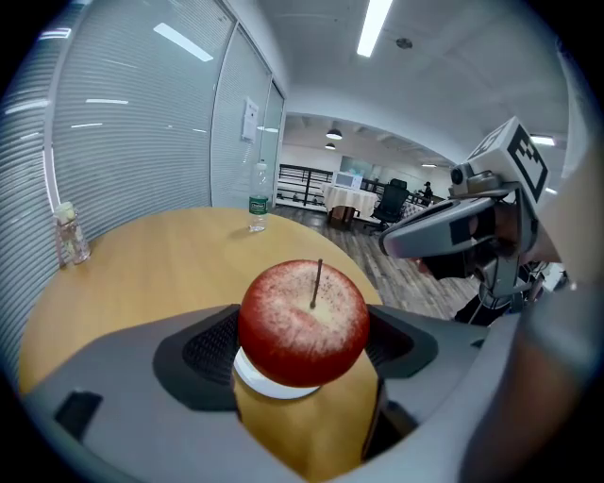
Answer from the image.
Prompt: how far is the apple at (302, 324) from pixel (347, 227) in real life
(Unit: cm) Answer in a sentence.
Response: A straight line from pixel (347, 227) to the apple at (302, 324) would be 283.0 cm long.

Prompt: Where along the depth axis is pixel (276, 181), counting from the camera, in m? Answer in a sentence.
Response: The camera sees pixel (276, 181) at a depth of 2.942 m.

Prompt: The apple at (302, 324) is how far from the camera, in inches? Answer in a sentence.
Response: Seen from the camera, the apple at (302, 324) lies at a depth of 2.1 in.

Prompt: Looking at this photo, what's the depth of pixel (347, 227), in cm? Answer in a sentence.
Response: The z-distance from the camera to pixel (347, 227) is 272.1 cm.

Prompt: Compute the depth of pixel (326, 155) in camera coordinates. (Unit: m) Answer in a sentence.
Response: Measured from the camera, pixel (326, 155) is 3.929 m away.

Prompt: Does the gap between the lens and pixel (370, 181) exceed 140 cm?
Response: yes

